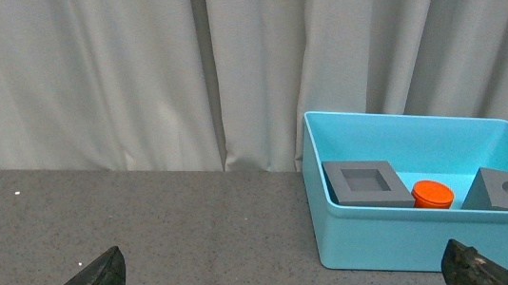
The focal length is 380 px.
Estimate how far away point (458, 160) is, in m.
0.62
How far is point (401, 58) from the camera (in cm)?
53.4
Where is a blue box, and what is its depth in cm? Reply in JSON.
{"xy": [473, 149], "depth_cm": 60.9}
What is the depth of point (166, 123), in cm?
59.3
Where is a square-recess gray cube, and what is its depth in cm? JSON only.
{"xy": [359, 182], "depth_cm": 47.6}
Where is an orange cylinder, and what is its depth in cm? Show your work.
Pixel: (430, 194)
Opposite edges: (412, 193), (454, 195)
Apparent size = sqrt((454 - 412)^2 + (195 - 193)^2) = 42 px
Real size: about 4.8 cm
Distance from the camera = focal length * real size / apparent size = 380 * 4.8 / 42 = 43.4 cm
